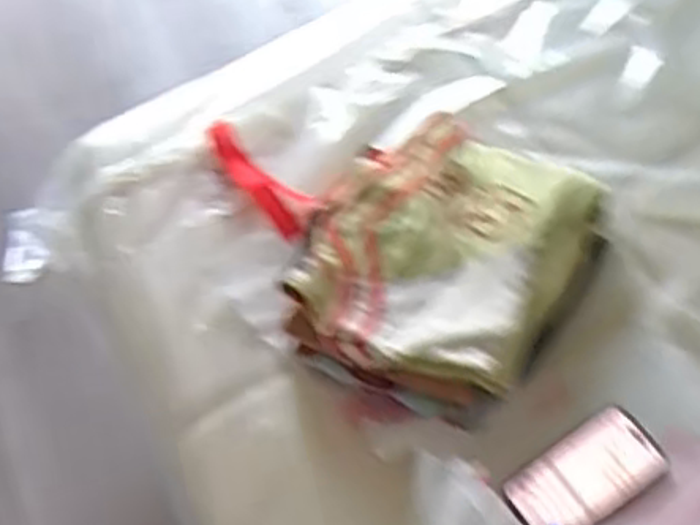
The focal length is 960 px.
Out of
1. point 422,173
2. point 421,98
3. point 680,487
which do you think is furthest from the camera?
point 421,98

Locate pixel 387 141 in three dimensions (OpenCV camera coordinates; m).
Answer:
(0.046, -0.147, 1.163)

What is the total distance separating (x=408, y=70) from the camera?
3.987 feet

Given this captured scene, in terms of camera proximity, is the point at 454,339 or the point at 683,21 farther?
the point at 683,21

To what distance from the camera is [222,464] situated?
0.973 m

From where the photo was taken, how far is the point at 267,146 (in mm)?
1216

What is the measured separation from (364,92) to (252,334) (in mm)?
366

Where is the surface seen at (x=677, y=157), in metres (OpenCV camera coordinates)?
(0.394, -0.127, 1.124)

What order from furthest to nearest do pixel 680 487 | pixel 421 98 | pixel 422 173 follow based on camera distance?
pixel 421 98
pixel 422 173
pixel 680 487

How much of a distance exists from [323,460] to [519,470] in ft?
0.622

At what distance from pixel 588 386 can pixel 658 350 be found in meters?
0.082

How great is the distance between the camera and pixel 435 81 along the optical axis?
3.897ft

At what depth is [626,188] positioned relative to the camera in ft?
3.487

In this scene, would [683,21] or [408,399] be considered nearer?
[408,399]

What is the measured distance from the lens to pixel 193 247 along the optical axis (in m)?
1.096

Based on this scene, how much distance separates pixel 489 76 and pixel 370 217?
0.315 m

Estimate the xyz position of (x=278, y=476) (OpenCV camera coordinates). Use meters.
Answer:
(-0.068, 0.207, 0.940)

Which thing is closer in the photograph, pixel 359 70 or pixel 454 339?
pixel 454 339

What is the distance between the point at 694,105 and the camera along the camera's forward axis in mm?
1150

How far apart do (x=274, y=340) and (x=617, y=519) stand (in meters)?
0.389

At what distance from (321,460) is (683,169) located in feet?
1.744

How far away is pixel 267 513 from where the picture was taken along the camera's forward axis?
0.923 metres

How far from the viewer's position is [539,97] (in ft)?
3.836
